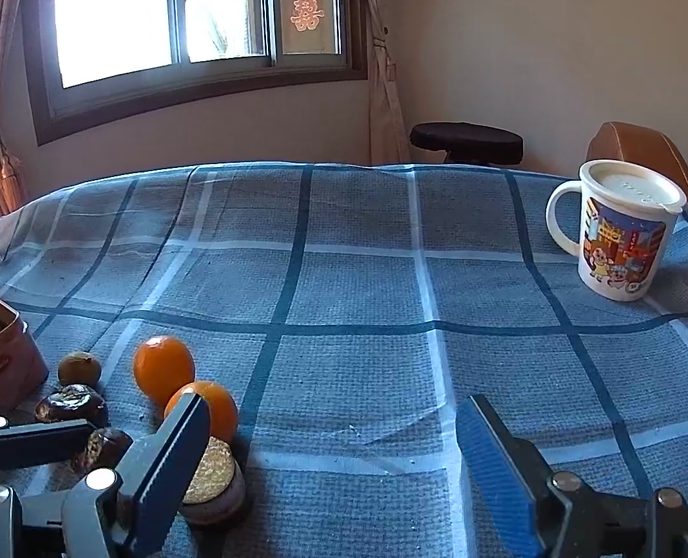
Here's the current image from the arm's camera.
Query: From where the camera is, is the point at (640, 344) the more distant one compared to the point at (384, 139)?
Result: No
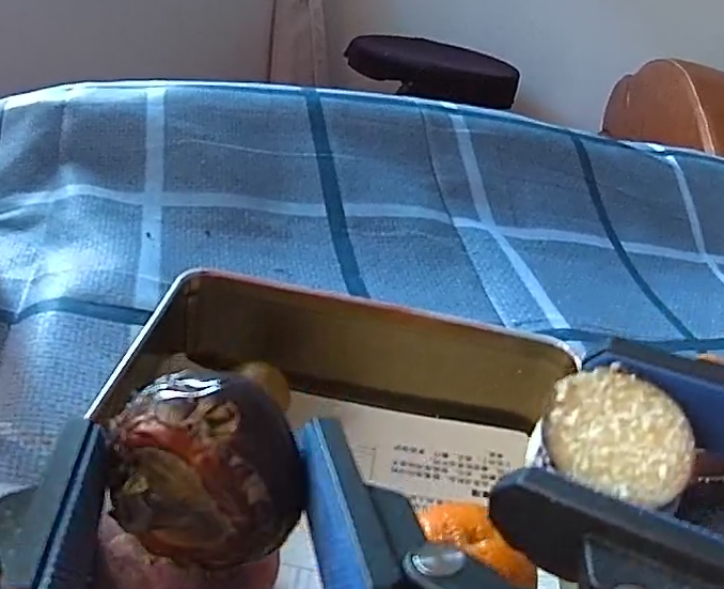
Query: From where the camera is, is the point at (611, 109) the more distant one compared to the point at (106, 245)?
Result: Yes
